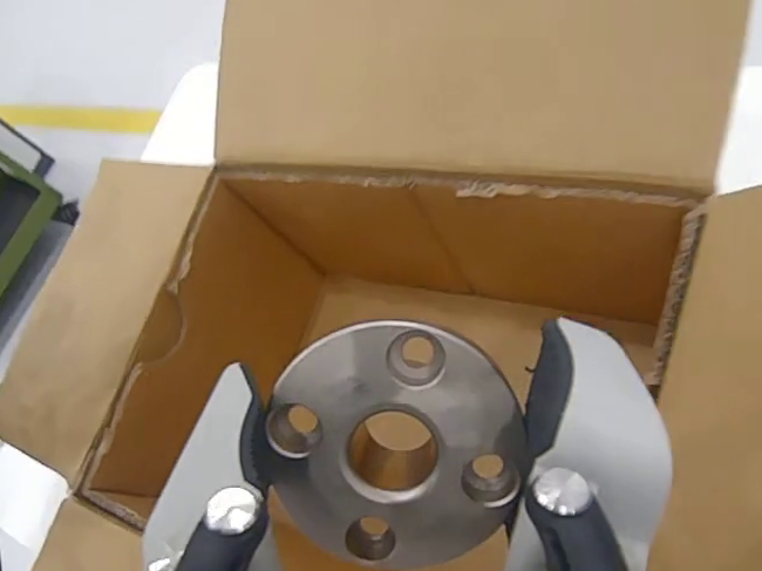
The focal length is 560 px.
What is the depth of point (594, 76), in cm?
24.9
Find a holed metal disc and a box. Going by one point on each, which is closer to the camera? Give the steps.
Holed metal disc: pixel (420, 485), depth ≈ 11.8 cm
Box: pixel (477, 134), depth ≈ 28.2 cm
Comparison: 11.8 < 28.2
Answer: holed metal disc
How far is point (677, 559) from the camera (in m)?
0.186
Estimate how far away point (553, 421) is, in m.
0.091
